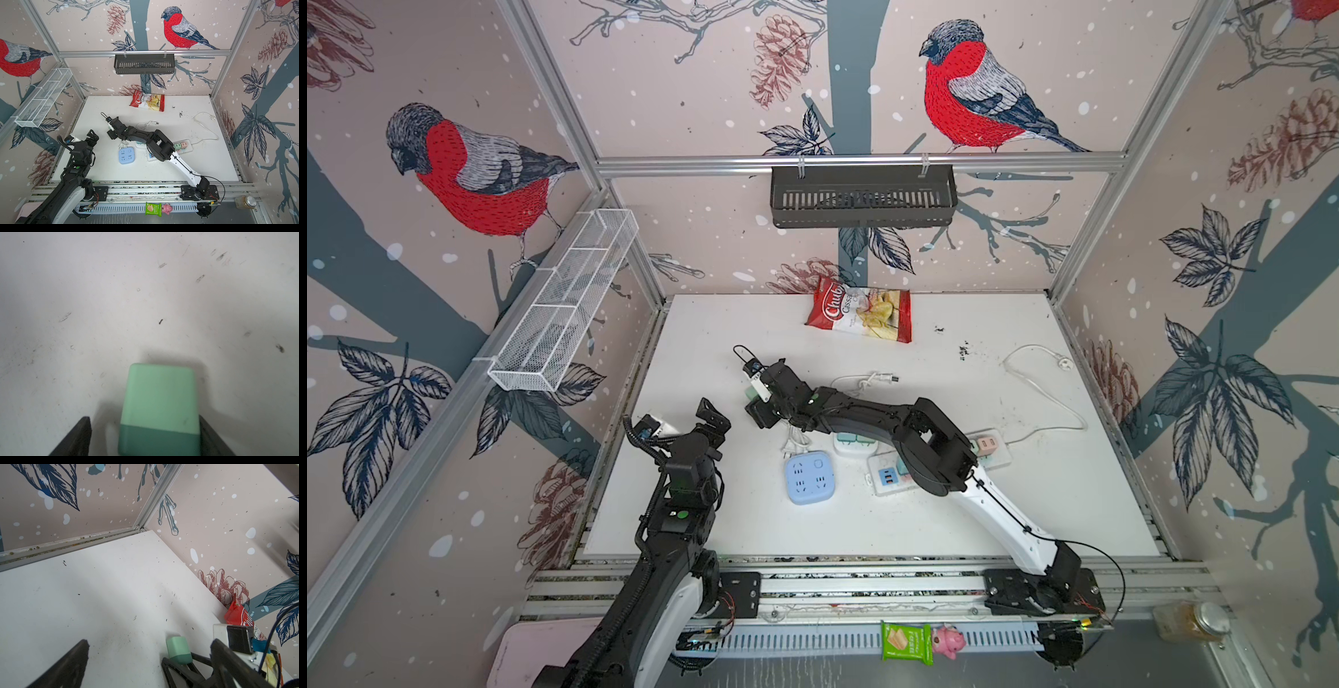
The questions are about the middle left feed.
Prompt: The green plug at pixel x=159, y=414 within 9.5 millimeters of the fingers' ends?
Response: No

